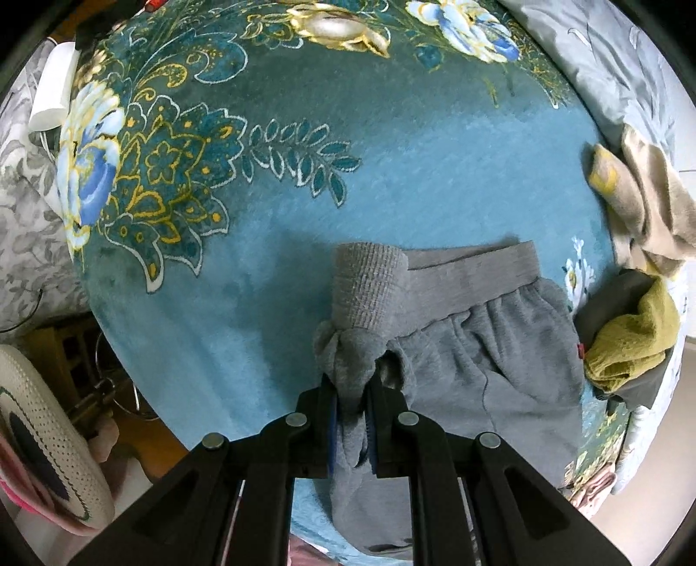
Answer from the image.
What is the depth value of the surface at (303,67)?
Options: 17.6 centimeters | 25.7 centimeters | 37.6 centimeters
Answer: 17.6 centimeters
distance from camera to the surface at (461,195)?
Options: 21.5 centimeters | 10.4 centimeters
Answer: 21.5 centimeters
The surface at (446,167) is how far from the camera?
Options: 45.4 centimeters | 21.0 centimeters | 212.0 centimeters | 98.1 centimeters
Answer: 21.0 centimeters
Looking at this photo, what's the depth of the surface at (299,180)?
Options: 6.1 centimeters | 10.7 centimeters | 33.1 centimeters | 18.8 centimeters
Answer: 18.8 centimeters
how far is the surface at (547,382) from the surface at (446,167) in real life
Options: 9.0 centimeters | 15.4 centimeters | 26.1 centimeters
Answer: 26.1 centimeters
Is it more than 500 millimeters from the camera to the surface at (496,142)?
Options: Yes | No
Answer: No
